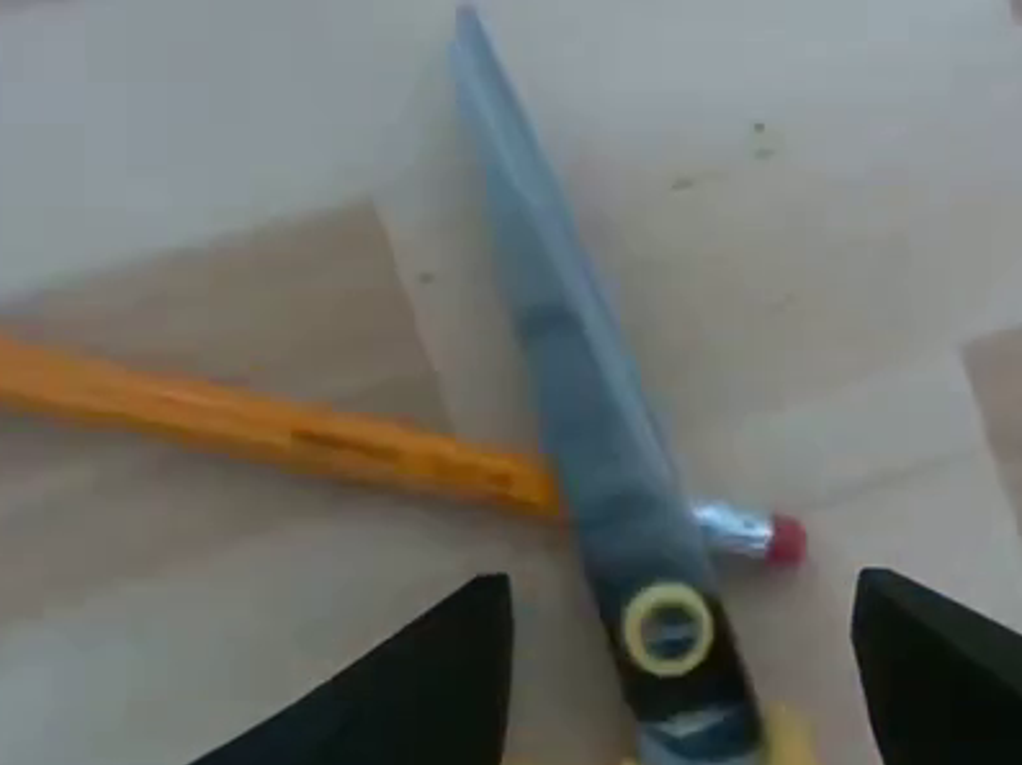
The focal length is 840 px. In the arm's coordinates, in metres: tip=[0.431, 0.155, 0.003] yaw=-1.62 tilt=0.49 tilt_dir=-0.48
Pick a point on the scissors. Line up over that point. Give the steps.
Scissors: pixel (621, 555)
Going straight down, the gripper lands at: (659, 608)
Offset right in the picture ≈ -0.007 m
Offset up in the picture ≈ 0.008 m
Picture right, in the arm's axes = (cos(yaw), sin(yaw)) = (cos(-1.62), sin(-1.62)) = (-0.049, -0.999)
Picture up, in the arm's axes = (-sin(yaw), cos(yaw)) = (0.999, -0.049)
Move = offset right × picture right + offset up × picture up = -0.007 × (-0.049, -0.999) + 0.008 × (0.999, -0.049) = (0.008, 0.007) m
Target = tip + move = (0.431, 0.155) + (0.008, 0.007) = (0.439, 0.162) m
Distance to move = √(0.008² + 0.007²) = 0.011 m
Lined up already (within 0.02 m)? 0.011 < 0.02, so yes
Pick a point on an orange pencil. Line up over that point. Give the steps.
Orange pencil: pixel (142, 400)
Going straight down, the gripper lands at: (659, 608)
Offset right in the picture ≈ -0.063 m
Offset up in the picture ≈ 0.025 m
Picture right, in the arm's axes = (cos(yaw), sin(yaw)) = (cos(-1.62), sin(-1.62)) = (-0.049, -0.999)
Picture up, in the arm's axes = (-sin(yaw), cos(yaw)) = (0.999, -0.049)
Move = offset right × picture right + offset up × picture up = -0.063 × (-0.049, -0.999) + 0.025 × (0.999, -0.049) = (0.028, 0.062) m
Target = tip + move = (0.431, 0.155) + (0.028, 0.062) = (0.459, 0.217) m
Distance to move = √(0.028² + 0.062²) = 0.068 m
Lined up already (within 0.02 m)? 0.068 ≥ 0.02, so no
